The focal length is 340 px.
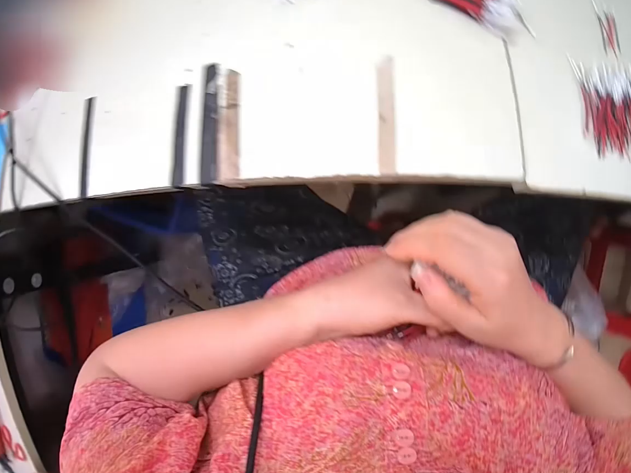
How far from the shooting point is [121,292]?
91.2 centimetres

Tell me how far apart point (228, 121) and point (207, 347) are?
189mm

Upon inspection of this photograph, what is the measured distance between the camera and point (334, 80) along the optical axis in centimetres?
26.1

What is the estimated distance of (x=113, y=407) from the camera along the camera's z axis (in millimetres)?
196

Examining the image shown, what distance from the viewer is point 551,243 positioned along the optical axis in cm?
38.3

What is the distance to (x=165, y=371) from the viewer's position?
0.235m

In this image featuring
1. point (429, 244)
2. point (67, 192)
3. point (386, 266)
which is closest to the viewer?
point (429, 244)

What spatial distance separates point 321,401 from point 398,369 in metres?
0.056

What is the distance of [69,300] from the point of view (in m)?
0.853

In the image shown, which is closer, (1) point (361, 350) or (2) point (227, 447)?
(2) point (227, 447)

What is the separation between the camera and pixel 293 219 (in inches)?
17.62

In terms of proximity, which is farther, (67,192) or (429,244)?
(67,192)

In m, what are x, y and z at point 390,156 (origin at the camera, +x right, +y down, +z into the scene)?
(0.058, -0.062, 0.253)

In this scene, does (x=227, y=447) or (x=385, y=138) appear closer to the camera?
(x=227, y=447)

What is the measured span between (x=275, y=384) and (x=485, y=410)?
0.147 metres

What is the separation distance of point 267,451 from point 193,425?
0.204 feet

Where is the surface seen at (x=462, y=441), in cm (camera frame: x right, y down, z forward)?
(9.6, 13.2, 17.3)

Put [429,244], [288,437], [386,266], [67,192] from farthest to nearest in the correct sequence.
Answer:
[67,192] → [386,266] → [429,244] → [288,437]

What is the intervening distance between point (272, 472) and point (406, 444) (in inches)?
3.37

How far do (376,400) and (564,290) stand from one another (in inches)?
15.08

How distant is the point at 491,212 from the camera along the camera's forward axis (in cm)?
42.7

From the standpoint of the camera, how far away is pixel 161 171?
285 mm

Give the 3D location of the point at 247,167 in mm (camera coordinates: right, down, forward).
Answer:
(-57, -58, 273)
